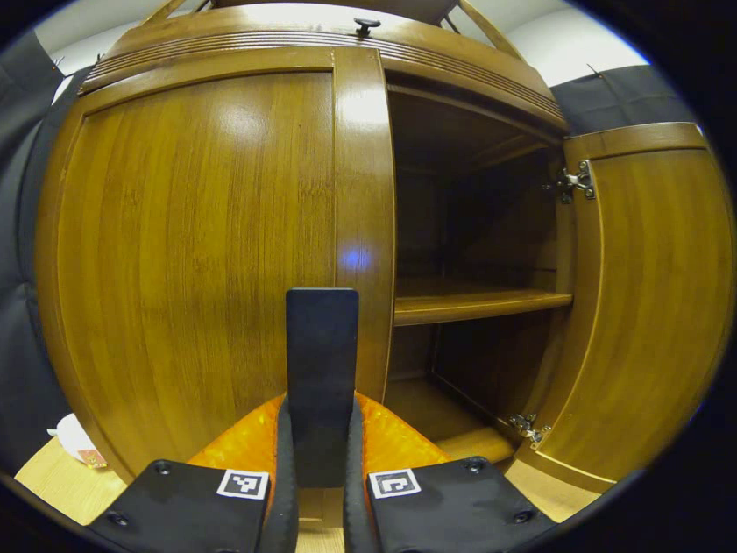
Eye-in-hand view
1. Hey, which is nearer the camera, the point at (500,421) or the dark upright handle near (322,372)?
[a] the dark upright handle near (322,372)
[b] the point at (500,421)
a
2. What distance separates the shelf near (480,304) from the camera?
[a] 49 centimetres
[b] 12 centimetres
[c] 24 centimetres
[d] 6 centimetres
c
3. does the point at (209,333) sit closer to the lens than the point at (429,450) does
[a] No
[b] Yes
a
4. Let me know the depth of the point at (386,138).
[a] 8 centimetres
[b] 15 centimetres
b
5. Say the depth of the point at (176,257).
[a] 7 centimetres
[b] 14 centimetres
b
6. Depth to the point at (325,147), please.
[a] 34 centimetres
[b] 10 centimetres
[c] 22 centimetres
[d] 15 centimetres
d
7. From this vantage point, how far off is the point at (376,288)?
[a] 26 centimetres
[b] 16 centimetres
b
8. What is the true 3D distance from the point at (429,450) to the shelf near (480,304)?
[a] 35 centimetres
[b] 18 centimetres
b
